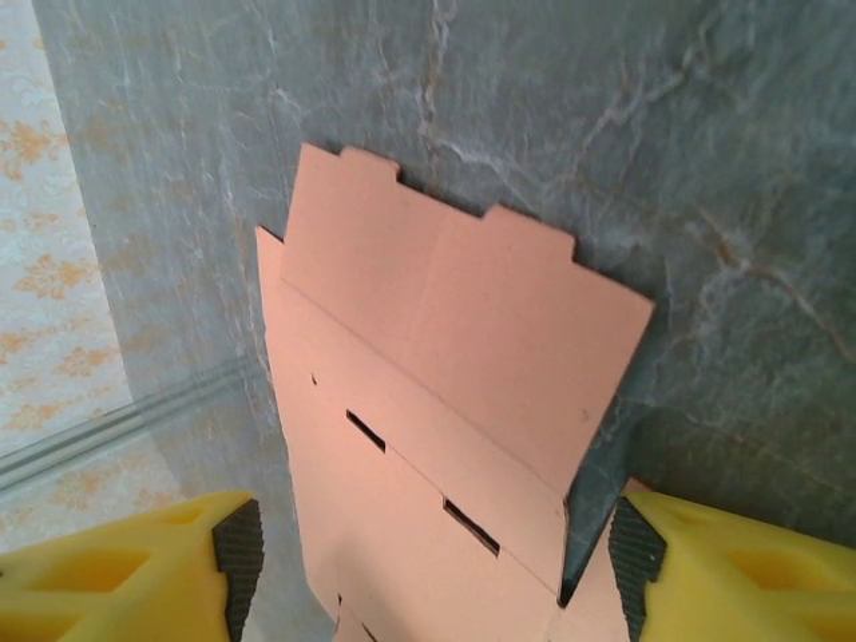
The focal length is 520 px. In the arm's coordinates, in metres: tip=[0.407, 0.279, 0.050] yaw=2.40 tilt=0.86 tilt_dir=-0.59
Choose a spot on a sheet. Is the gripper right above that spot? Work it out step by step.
Sheet: at (442, 335)
Where the gripper would land: (533, 440)
Gap right in the picture ≈ -0.028 m
Gap up in the picture ≈ 0.013 m
Picture right, in the arm's axes = (cos(yaw), sin(yaw)) = (cos(2.40), sin(2.40)) = (-0.737, 0.675)
Picture up, in the arm's axes = (-sin(yaw), cos(yaw)) = (-0.675, -0.737)
Move = gap right × picture right + gap up × picture up = -0.028 × (-0.737, 0.675) + 0.013 × (-0.675, -0.737) = (0.012, -0.028) m
Goal = tip + move = (0.407, 0.279) + (0.012, -0.028) = (0.419, 0.251) m
Distance to move = √(0.012² + (-0.028)²) = 0.030 m
Lined up (within 0.02 m)? 0.030 ≥ 0.02, so no
